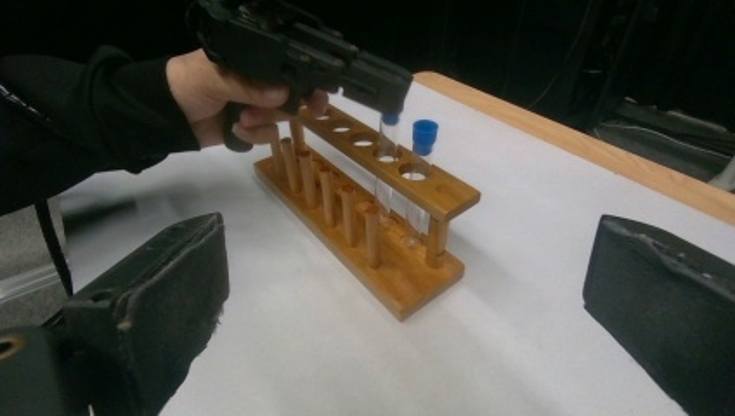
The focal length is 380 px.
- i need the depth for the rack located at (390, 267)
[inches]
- 11.5 in.
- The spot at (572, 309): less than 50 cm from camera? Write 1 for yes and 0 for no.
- 1
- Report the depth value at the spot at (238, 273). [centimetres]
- 31.0 cm.
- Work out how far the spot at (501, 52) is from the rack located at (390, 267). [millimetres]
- 1446 mm.
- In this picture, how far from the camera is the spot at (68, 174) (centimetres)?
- 29.9 cm.
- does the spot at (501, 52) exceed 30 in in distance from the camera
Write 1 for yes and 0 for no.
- 1
